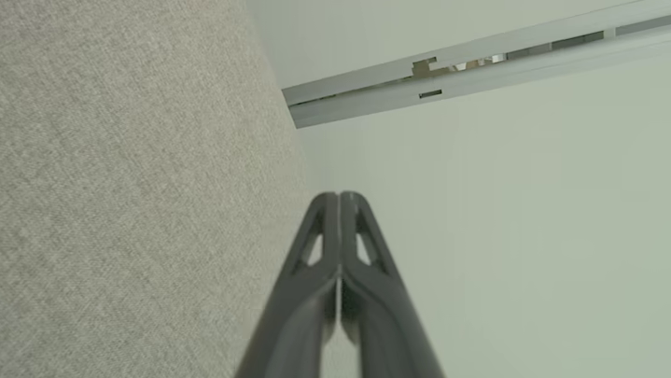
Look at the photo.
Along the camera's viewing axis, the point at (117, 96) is 8.0 inches out.
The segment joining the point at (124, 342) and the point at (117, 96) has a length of 4.2 inches.
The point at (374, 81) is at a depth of 28.0 inches.
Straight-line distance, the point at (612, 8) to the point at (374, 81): 13.3 inches.
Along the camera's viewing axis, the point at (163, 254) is 8.5 inches out.
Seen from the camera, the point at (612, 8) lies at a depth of 23.9 inches.
